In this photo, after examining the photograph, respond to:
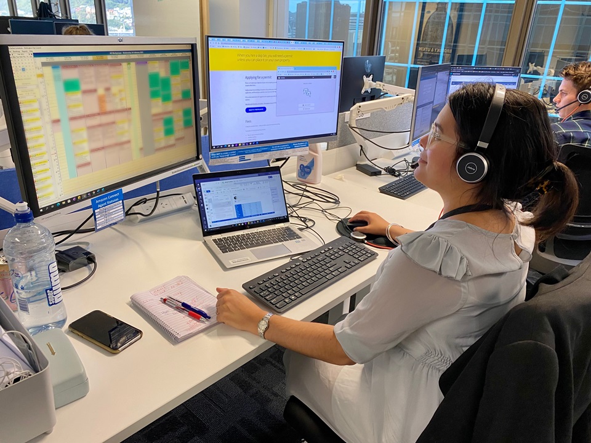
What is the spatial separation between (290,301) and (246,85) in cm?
72

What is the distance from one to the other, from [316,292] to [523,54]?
309 centimetres

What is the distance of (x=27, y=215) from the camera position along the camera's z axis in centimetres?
85

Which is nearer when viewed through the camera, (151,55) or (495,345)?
(495,345)

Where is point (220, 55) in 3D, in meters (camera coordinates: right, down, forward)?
(-0.22, -0.48, 1.28)

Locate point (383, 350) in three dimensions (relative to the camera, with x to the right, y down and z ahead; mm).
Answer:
(163, 240, 818)

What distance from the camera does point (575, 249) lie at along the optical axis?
203 centimetres

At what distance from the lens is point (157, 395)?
75 centimetres

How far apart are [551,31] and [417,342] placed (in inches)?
130

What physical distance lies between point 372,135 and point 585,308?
5.41ft

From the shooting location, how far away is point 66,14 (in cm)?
591

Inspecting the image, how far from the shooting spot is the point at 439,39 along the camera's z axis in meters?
3.87

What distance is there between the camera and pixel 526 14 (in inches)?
125

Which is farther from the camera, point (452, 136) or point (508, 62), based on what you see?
point (508, 62)

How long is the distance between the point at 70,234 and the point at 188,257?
14.0 inches

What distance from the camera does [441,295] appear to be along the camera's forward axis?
76cm

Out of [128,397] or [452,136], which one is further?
[452,136]

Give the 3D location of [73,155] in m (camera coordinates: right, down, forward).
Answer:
(-0.51, -0.15, 1.01)

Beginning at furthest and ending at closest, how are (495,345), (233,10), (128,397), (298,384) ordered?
(233,10) > (298,384) > (128,397) > (495,345)

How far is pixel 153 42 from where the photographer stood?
44.1 inches

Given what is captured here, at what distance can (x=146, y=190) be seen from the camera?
1483 mm

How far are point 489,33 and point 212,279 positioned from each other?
11.3ft

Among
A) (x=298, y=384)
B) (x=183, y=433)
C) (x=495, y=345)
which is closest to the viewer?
(x=495, y=345)
